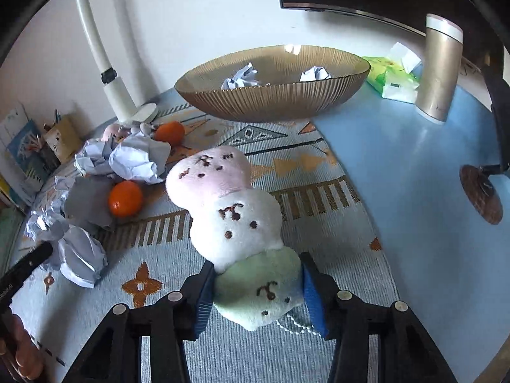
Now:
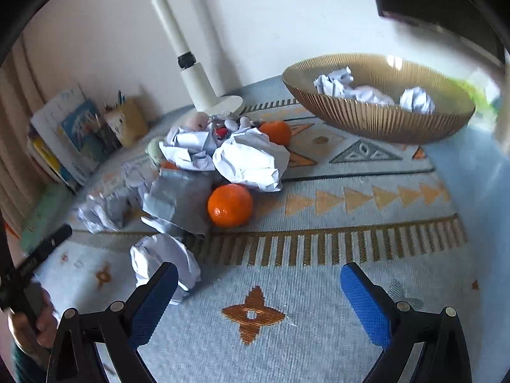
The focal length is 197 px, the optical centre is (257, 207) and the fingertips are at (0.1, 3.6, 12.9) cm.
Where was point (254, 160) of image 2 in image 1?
[136, 158]
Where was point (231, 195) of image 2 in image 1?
[123, 190]
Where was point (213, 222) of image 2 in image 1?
[115, 215]
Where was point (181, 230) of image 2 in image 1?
[93, 225]
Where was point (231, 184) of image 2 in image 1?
[125, 181]
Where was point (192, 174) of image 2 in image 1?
[97, 178]
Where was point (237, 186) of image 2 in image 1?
[129, 182]
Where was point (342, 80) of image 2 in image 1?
[245, 76]
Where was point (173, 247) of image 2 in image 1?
[83, 236]
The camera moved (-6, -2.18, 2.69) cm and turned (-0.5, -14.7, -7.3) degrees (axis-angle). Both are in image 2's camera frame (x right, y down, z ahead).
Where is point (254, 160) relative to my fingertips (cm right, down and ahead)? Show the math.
Match in image 1: (136, 158)
Lens distortion: too large to triangulate
Depth ≈ 14.6 cm
Right of the camera = (x − centre x) × depth / focal length = (254 − 257) × 14.6 / 197 = -0.2 cm
Down from the camera = (y − centre y) × depth / focal length = (160 − 207) × 14.6 / 197 = -3.5 cm
From the fingertips = (right, down, depth) − fingertips = (-0.2, -3.5, 14.6) − (0.1, 3.6, 12.9) = (-0.3, -7.1, 1.7) cm
Is that point where the fingertips would close? no
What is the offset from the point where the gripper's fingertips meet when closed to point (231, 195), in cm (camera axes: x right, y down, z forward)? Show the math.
Match in image 1: (123, 190)
Lens distortion: too large to triangulate
Depth ≈ 15.5 cm
Right of the camera = (x − centre x) × depth / focal length = (231 − 257) × 15.5 / 197 = -2.0 cm
Down from the camera = (y − centre y) × depth / focal length = (195 − 207) × 15.5 / 197 = -0.9 cm
From the fingertips = (right, down, depth) − fingertips = (-2.0, -0.9, 15.5) − (0.1, 3.6, 12.9) = (-2.1, -4.5, 2.6) cm
Is that point where the fingertips would close? no
